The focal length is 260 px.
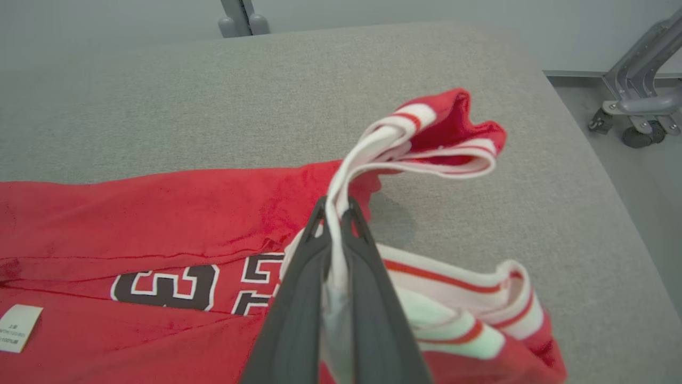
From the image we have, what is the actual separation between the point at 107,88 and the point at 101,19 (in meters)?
0.427

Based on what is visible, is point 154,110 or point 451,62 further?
point 451,62

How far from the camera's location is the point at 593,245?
0.669 feet

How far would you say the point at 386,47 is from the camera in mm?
318

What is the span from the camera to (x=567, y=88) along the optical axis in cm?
72.0

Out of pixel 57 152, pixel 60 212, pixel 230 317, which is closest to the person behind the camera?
pixel 230 317

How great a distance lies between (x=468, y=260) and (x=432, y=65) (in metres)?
0.221

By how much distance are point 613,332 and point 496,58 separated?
29.0cm

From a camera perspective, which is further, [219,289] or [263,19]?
[263,19]

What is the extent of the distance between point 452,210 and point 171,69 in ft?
1.158

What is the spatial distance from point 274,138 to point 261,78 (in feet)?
0.301

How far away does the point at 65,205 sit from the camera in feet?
0.683

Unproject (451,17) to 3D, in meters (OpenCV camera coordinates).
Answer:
(0.255, -0.390, 0.583)

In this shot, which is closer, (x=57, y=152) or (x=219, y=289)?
(x=219, y=289)

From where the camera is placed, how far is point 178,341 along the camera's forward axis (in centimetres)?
16.7

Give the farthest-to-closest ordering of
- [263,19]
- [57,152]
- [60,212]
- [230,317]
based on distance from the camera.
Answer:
[263,19] > [57,152] > [60,212] > [230,317]

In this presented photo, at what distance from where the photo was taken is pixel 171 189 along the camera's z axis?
210mm

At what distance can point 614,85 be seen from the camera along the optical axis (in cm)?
65.4

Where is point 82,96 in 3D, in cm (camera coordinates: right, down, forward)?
(-30.4, -10.9, 29.5)

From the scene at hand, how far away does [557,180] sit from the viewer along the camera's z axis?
0.756 ft

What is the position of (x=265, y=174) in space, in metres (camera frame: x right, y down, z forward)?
(-0.062, -0.012, 0.217)

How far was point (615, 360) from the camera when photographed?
0.167 metres

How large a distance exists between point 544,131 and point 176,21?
71.5cm
